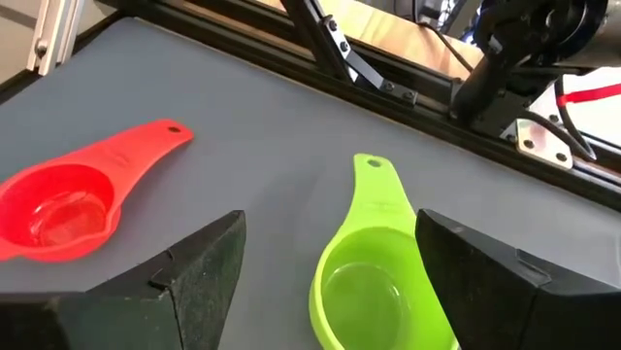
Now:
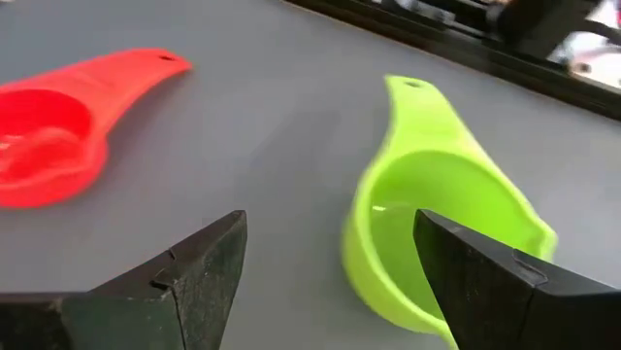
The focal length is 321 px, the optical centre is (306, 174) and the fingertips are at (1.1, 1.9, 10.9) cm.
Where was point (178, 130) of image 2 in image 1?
[179, 193]
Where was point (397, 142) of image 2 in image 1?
[352, 219]
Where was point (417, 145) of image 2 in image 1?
[368, 222]
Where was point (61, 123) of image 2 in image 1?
[91, 193]
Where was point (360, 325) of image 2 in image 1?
out of view
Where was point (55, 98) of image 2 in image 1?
[87, 171]
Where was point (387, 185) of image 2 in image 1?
[342, 254]
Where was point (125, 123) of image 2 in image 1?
[137, 187]
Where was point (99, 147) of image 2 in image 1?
[116, 213]
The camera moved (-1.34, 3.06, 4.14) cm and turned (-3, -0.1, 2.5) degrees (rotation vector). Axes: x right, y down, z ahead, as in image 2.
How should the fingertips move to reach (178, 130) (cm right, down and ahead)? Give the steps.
Match in image 1: (179, 193)
Lens distortion: small
Corrected for the turn = (179, 193) rotated by (3, 0.1, -2.5) degrees = (181, 182)
Parallax in y = 182 - 130 = 52 px
Pixels from centre = 182 - 174 = 8 px
Depth = (focal length × move down - pixels from centre × move ahead) / parallax = (321 × 3.06 - 8 × 4.14) / 52 = (982.26 - 33.12) / 52 = 949.14 / 52 = 18.3 cm
Right of the camera = (x - centre x) × depth / focal length = (178 - 306) × 18.3 / 321 = -7.3 cm
Down from the camera = (y - centre y) × depth / focal length = (130 - 174) × 18.3 / 321 = -2.5 cm
From the fingertips = (right, down, depth) - fingertips = (-7.3, -2.5, 18.3) - (1.1, 1.9, 10.9) = (-8.4, -4.4, 7.4) cm
Is that point where the fingertips would close? no
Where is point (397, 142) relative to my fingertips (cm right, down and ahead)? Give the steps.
Match in image 1: (352, 219)
Lens distortion: small
Corrected for the turn = (352, 219) rotated by (3, 0.1, -2.5) degrees = (354, 200)
Parallax in y = 200 - 142 = 58 px
Pixels from centre = 200 - 174 = 26 px
Depth = (focal length × move down - pixels from centre × move ahead) / parallax = (321 × 3.06 - 26 × 4.14) / 58 = (982.26 - 107.64) / 58 = 874.62 / 58 = 15.1 cm
Right of the camera = (x - centre x) × depth / focal length = (397 - 306) × 15.1 / 321 = 4.3 cm
Down from the camera = (y - centre y) × depth / focal length = (142 - 174) × 15.1 / 321 = -1.5 cm
From the fingertips = (right, down, depth) - fingertips = (4.3, -1.5, 15.1) - (1.1, 1.9, 10.9) = (3.2, -3.4, 4.2) cm
Is that point where the fingertips would close? no
